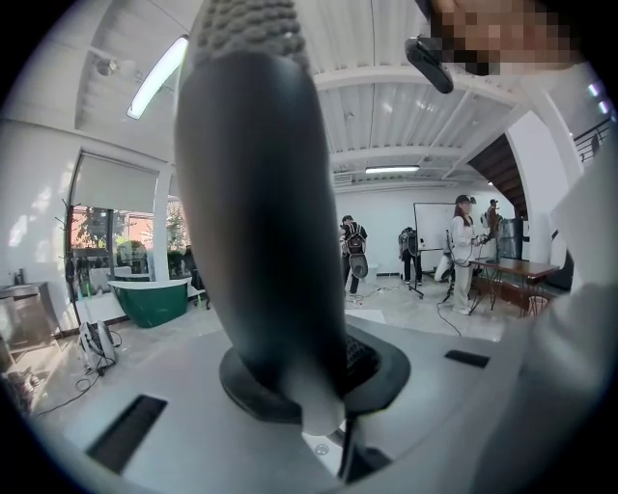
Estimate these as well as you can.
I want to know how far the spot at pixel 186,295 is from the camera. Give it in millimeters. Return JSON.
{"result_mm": 1928}
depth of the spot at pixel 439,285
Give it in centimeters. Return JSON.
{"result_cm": 244.3}
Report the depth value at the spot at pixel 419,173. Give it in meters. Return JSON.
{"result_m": 3.156}
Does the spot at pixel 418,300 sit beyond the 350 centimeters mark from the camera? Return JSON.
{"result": false}
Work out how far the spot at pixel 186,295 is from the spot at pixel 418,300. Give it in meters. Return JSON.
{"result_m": 3.879}
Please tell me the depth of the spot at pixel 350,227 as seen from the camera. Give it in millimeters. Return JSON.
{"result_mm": 2576}
